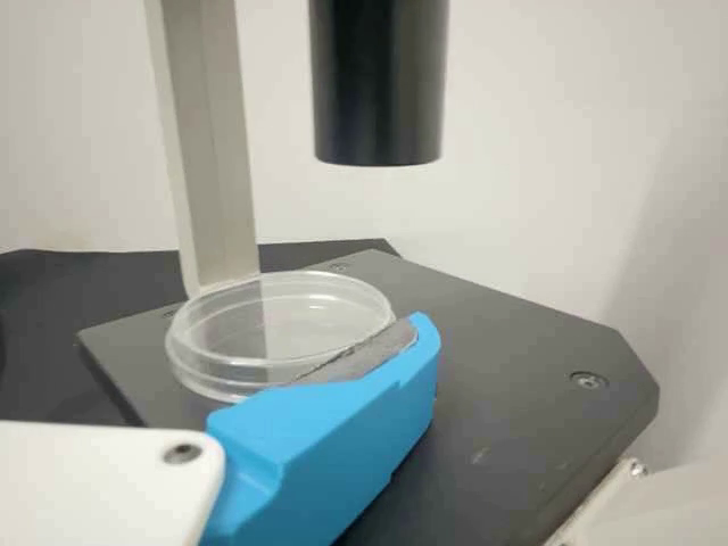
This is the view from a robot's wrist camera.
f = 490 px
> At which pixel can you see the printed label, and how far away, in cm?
The camera can't see the printed label from here.
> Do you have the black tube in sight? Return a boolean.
True
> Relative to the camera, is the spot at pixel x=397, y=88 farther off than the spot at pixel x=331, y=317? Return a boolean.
False
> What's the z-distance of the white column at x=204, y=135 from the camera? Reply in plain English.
Seen from the camera, the white column at x=204, y=135 lies at a depth of 26.0 centimeters.
